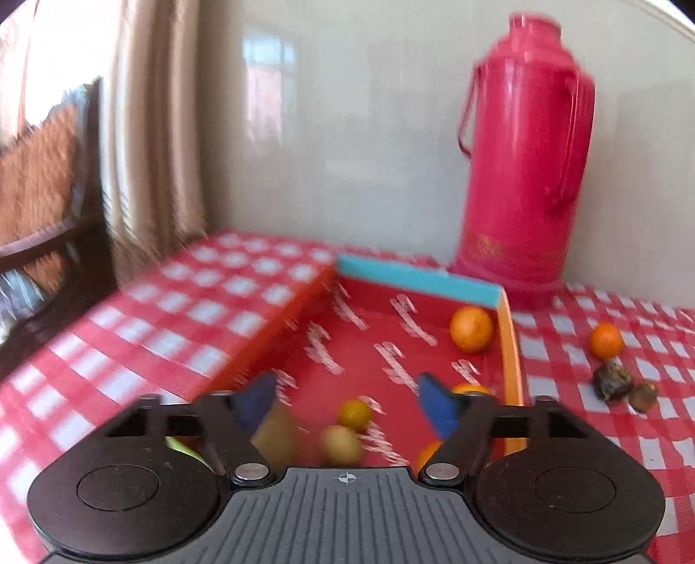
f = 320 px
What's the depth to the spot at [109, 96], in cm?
Approx. 36.6 centimetres
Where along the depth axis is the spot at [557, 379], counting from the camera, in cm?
Approx. 24.5 centimetres
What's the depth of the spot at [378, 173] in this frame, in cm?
Approx. 46.9 centimetres
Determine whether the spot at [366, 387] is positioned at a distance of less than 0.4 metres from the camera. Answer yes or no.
Yes
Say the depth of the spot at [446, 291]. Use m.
Approx. 0.291 metres
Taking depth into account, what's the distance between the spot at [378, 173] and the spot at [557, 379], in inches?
Approx. 14.9 inches
